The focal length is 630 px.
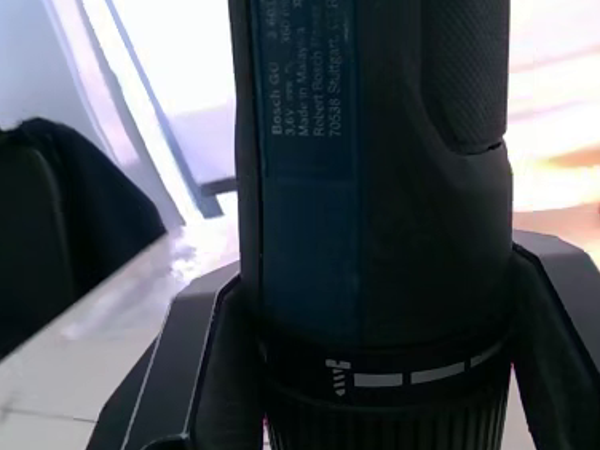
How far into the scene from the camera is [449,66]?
2.60 inches

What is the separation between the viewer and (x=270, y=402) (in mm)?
85

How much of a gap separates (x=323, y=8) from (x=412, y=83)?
0.012 metres

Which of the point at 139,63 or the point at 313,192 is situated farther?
the point at 139,63

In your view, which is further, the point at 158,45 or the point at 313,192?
the point at 158,45

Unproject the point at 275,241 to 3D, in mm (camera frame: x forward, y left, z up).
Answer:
(76, 3, -2)

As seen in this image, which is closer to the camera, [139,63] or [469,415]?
[469,415]

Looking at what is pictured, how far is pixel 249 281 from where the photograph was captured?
3.19 inches

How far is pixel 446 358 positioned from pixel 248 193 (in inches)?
1.25

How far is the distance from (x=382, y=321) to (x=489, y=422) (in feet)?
0.089

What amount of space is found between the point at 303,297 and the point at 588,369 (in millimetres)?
32

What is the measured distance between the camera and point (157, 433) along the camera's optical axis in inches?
2.45

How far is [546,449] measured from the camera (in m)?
0.072

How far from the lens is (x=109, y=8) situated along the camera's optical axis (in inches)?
42.02

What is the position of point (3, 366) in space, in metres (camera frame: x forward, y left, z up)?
(0.691, 0.322, -0.154)

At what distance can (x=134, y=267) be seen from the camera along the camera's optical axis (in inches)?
33.20

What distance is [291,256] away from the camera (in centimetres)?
7.5

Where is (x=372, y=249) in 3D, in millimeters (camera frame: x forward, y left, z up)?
(71, -8, -3)

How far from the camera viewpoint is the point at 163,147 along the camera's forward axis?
1.155 m

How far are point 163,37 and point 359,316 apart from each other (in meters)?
1.055
